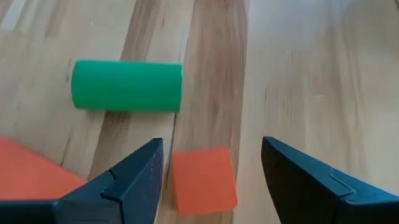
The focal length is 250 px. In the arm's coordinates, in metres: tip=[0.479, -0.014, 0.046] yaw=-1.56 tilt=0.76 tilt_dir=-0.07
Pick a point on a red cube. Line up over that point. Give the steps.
Red cube: at (204, 180)
Spot straight below the gripper: (207, 158)
Gap right in the picture ~ -0.001 m
Gap up in the picture ~ -0.011 m
Picture right, in the arm's axes = (cos(yaw), sin(yaw)) = (cos(-1.56), sin(-1.56)) = (0.011, -1.000)
Picture up, in the arm's axes = (-sin(yaw), cos(yaw)) = (1.000, 0.011)
Move = gap right * picture right + gap up * picture up = -0.001 * (0.011, -1.000) + (-0.011) * (1.000, 0.011) = (-0.011, 0.001) m
Target = tip + move = (0.479, -0.014) + (-0.011, 0.001) = (0.468, -0.013) m
Length of the move = sqrt((-0.011)**2 + 0.001**2) = 0.011 m
Already lined up (within 0.02 m)? 0.011 < 0.02, so yes
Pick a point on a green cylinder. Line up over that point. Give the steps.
Green cylinder: at (126, 85)
Spot straight below the gripper: (207, 158)
Gap right in the picture ~ -0.046 m
Gap up in the picture ~ 0.040 m
Picture right, in the arm's axes = (cos(yaw), sin(yaw)) = (cos(-1.56), sin(-1.56)) = (0.011, -1.000)
Picture up, in the arm's axes = (-sin(yaw), cos(yaw)) = (1.000, 0.011)
Move = gap right * picture right + gap up * picture up = -0.046 * (0.011, -1.000) + 0.040 * (1.000, 0.011) = (0.039, 0.046) m
Target = tip + move = (0.479, -0.014) + (0.039, 0.046) = (0.518, 0.032) m
Length of the move = sqrt(0.039**2 + 0.046**2) = 0.060 m
Already lined up (within 0.02 m)? 0.060 >= 0.02, so no
